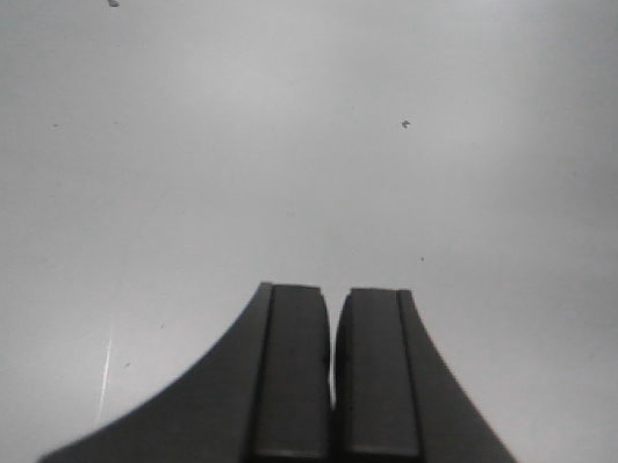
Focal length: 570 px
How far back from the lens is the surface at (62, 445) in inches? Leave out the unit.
35.2
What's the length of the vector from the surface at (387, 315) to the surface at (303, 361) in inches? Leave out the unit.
0.8
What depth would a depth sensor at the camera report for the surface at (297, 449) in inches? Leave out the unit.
2.8
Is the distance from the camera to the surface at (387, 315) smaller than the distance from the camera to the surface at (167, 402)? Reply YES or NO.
NO
